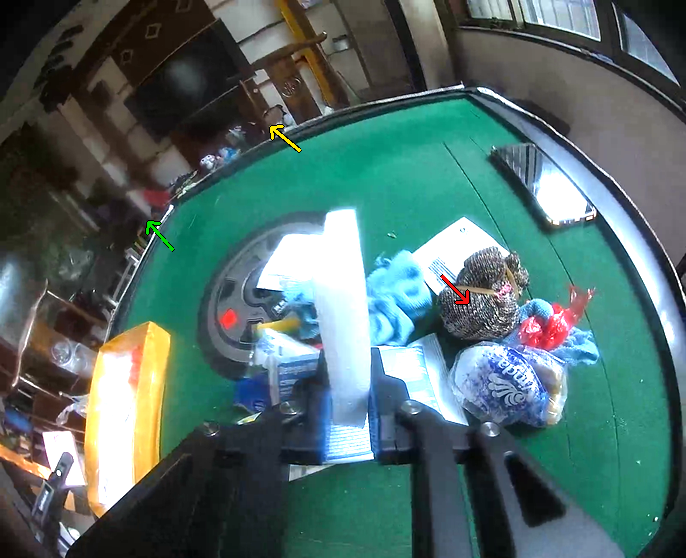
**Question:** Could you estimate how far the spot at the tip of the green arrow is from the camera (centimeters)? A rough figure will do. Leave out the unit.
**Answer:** 216

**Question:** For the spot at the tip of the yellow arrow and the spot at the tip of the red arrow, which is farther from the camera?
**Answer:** spot at the tip of the yellow arrow

